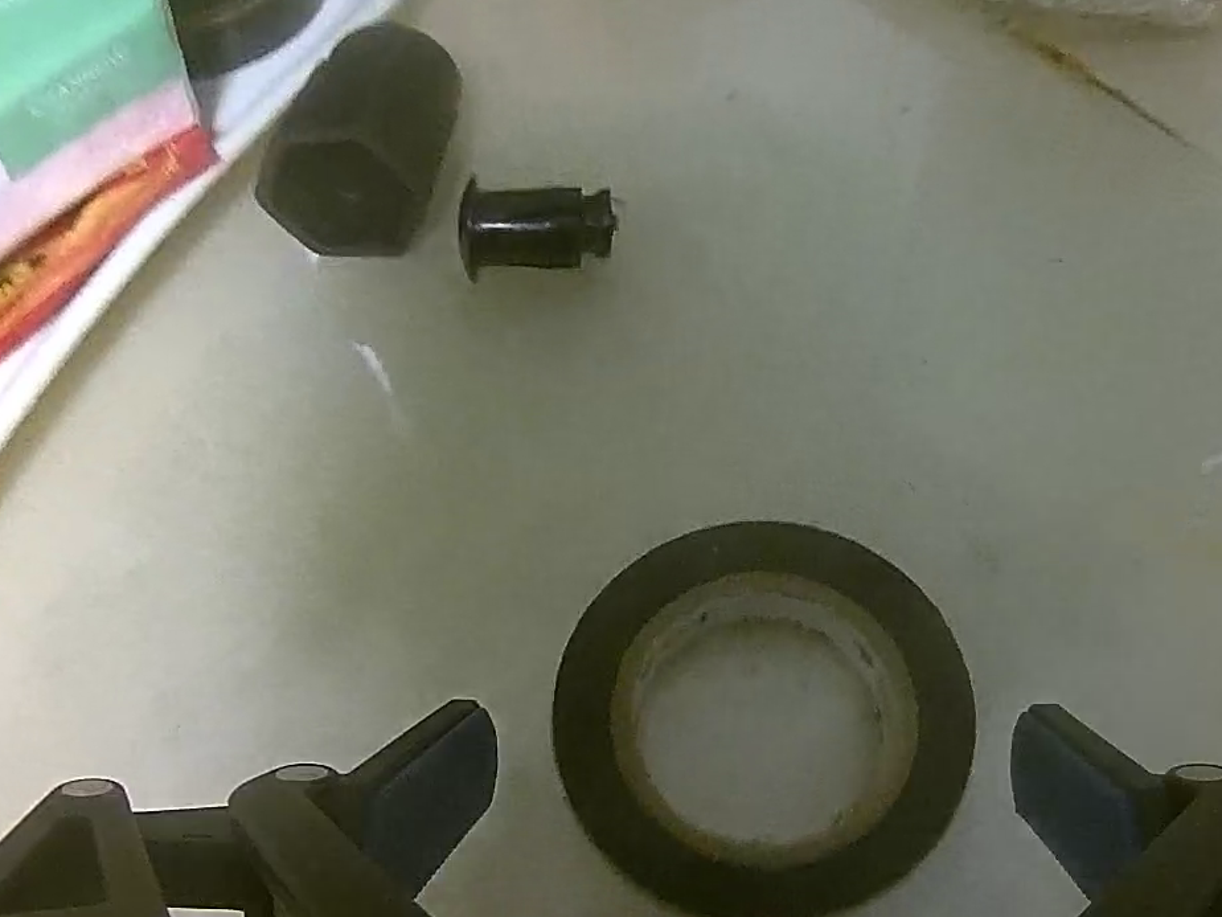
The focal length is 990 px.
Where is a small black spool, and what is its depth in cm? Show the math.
Location: (538, 228)
Opposite edges: (537, 188), (537, 269)
Apparent span = 269 - 188 = 81 px
Real span ≈ 1.9 cm
Depth = focal length × real span / apparent span = 990 × 1.9 / 81 = 23.2 cm
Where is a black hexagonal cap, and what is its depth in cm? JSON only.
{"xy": [360, 162], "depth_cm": 20.1}
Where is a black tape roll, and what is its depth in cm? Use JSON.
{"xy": [763, 863], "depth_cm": 15.7}
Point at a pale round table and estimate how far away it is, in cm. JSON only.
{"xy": [1028, 353], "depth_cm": 22.6}
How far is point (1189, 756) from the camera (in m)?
0.185
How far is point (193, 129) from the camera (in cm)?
22.5
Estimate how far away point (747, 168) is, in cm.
24.6
